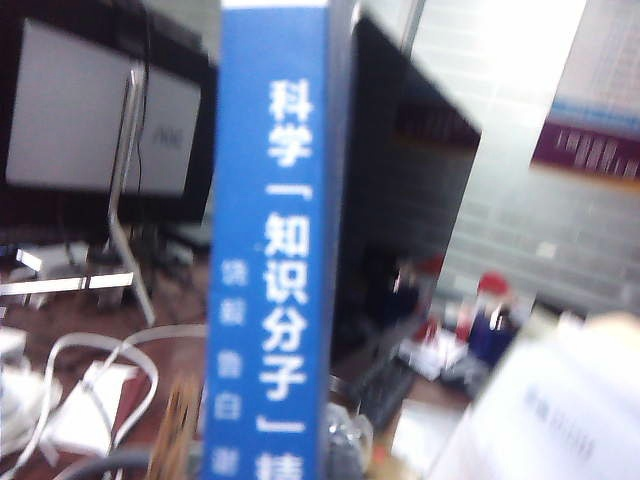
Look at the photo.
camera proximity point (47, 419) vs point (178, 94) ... point (47, 419)
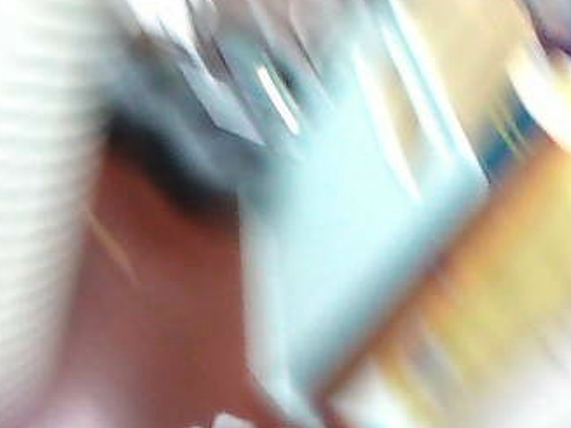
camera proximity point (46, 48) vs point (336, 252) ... point (46, 48)
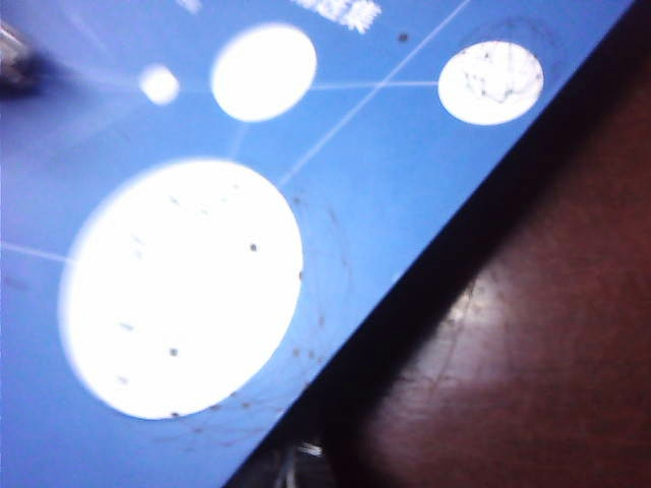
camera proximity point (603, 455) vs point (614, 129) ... point (603, 455)
